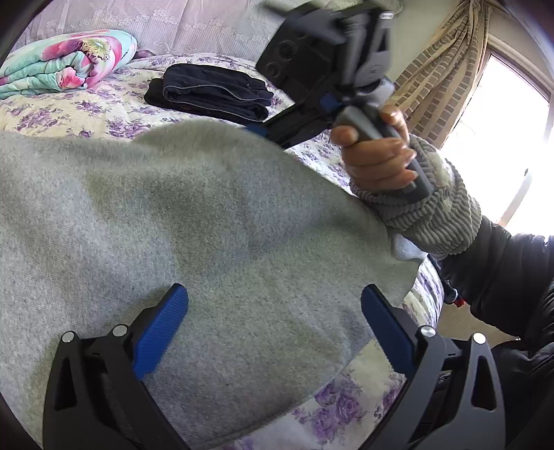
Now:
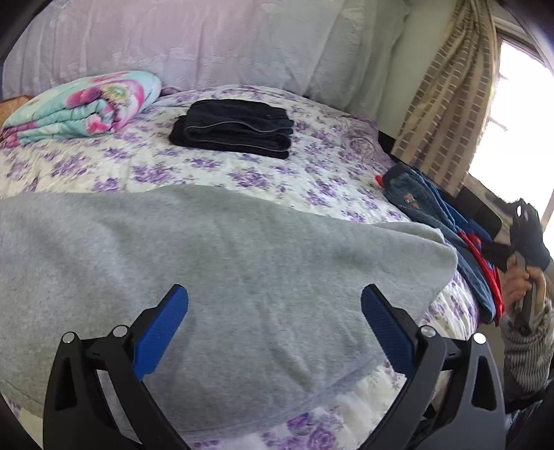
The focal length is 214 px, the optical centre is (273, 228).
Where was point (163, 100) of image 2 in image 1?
[137, 63]
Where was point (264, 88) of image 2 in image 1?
[241, 60]
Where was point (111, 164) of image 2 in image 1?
[84, 117]
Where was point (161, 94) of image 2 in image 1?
[135, 56]
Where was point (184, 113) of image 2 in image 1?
[158, 76]
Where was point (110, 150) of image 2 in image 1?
[83, 103]
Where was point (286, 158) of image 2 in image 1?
hidden
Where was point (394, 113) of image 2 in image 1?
hidden
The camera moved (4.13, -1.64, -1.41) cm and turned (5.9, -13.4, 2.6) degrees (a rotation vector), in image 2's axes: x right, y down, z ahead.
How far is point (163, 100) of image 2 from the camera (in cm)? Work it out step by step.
In image 1: (137, 63)
Lens distortion: too large to triangulate
Depth by eye: about 56.8 cm
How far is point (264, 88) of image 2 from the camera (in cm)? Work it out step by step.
In image 1: (241, 60)
Lens distortion: too large to triangulate
Depth by eye: about 70.5 cm
